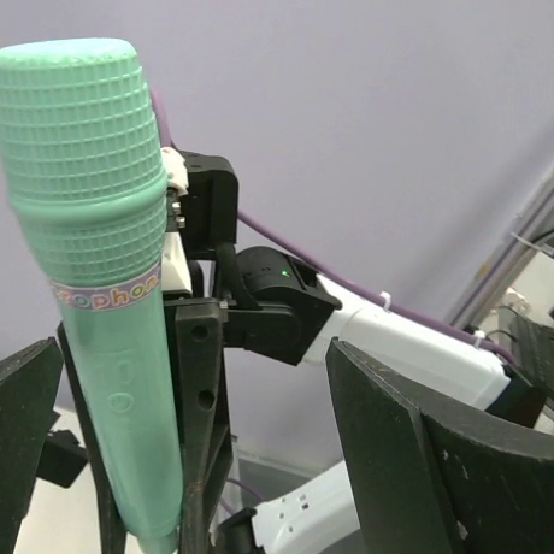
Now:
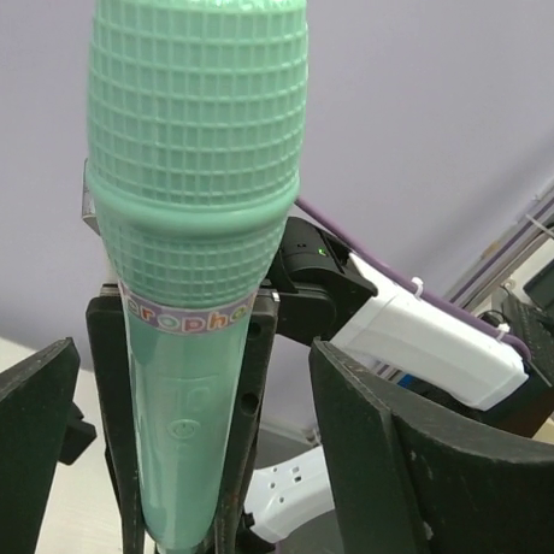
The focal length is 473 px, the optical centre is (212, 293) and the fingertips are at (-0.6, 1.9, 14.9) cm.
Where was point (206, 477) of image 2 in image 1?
[162, 462]
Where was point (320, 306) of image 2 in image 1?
[285, 321]
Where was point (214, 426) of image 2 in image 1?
[150, 403]
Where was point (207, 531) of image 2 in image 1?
[177, 518]
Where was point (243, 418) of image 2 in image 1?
[201, 413]
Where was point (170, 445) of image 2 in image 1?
[112, 419]
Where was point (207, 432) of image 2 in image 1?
[144, 408]
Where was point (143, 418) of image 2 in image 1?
[91, 401]
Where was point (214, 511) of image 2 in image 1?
[181, 499]
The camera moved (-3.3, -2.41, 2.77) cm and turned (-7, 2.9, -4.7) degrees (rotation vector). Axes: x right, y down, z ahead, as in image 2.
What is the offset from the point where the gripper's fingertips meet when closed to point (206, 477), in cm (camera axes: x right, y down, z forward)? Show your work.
In image 1: (162, 462)
Lens distortion: small
Corrected for the turn = (162, 462) rotated by (7, -2.9, 4.7) degrees = (129, 395)
Shift in y = 395 - 477 = -82 px
Pixels from centre = 395 - 293 = 102 px
Depth = (focal length × move down - pixels from centre × move ahead) / shift = (473 × (-2.41) - 102 × 2.77) / (-82) = (-1139.93 - 282.54) / (-82) = -1422.47 / (-82) = 17.3 cm
Right of the camera = (x - centre x) × depth / focal length = (206 - 212) × 17.3 / 473 = -0.2 cm
Down from the camera = (y - centre y) × depth / focal length = (477 - 293) × 17.3 / 473 = 6.7 cm
Offset = (right, down, depth) - fingertips = (-0.2, 6.7, 17.3) - (-0.6, 1.9, 14.9) = (0.4, 4.8, 2.4) cm
Would closing now pinch that exact spot? no
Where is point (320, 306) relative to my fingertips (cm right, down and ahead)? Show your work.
In image 1: (285, 321)
Lens distortion: small
Corrected for the turn = (285, 321) rotated by (7, -2.9, 4.7) degrees = (260, 268)
Shift in x = 260 - 320 = -60 px
Pixels from centre = 260 - 212 = 48 px
Depth = (focal length × move right - pixels from centre × move ahead) / shift = (473 × (-3.3) - 48 × 2.77) / (-60) = (-1560.9 - 132.96) / (-60) = -1693.86 / (-60) = 28.2 cm
Right of the camera = (x - centre x) × depth / focal length = (320 - 212) × 28.2 / 473 = 6.4 cm
Down from the camera = (y - centre y) × depth / focal length = (306 - 293) × 28.2 / 473 = 0.8 cm
Offset = (right, down, depth) - fingertips = (6.4, 0.8, 28.2) - (-0.6, 1.9, 14.9) = (7.0, -1.1, 13.3) cm
Would closing now pinch that exact spot? no
